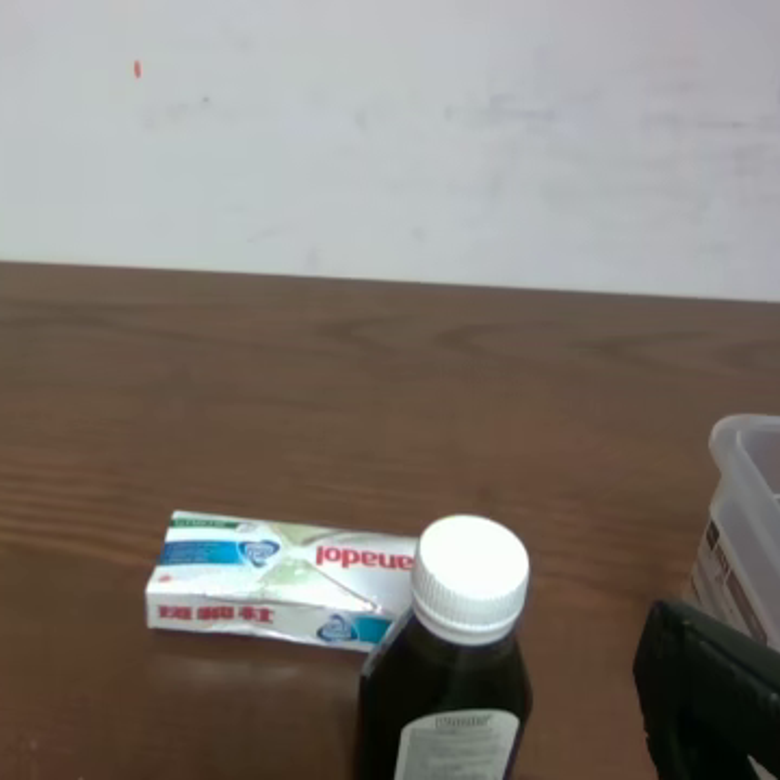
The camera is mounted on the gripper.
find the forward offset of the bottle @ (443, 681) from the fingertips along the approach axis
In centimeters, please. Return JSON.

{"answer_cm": 6.7}

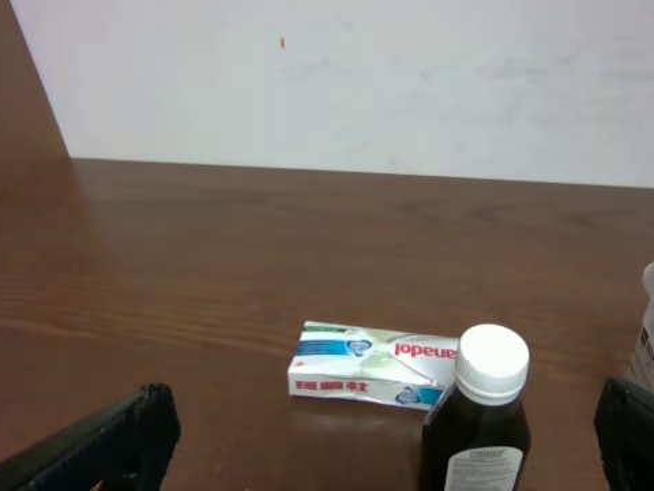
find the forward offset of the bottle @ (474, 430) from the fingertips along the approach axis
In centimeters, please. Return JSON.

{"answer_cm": 6.7}

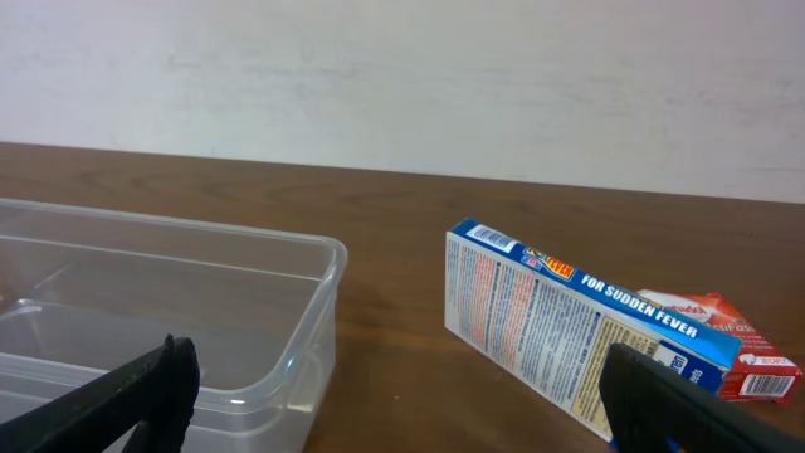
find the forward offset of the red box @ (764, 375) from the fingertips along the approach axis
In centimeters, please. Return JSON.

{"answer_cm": 13.7}

